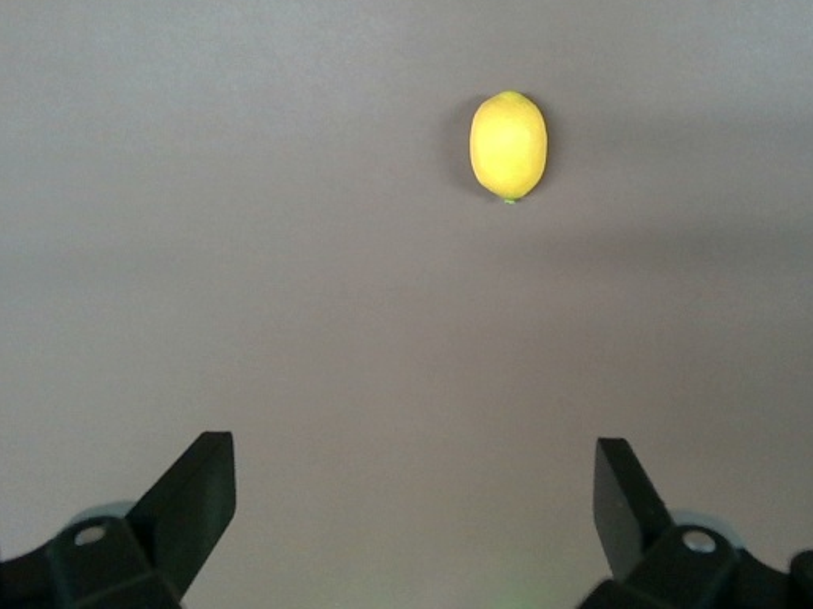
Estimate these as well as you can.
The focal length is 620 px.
From the image, the width of the lemon seen at x=506, y=130 is estimated at 6.0 cm.
The longest measurement of the lemon seen at x=506, y=130 is around 8.9 cm.
From where the picture was taken, the lemon seen at x=506, y=130 is about 47.6 cm away.
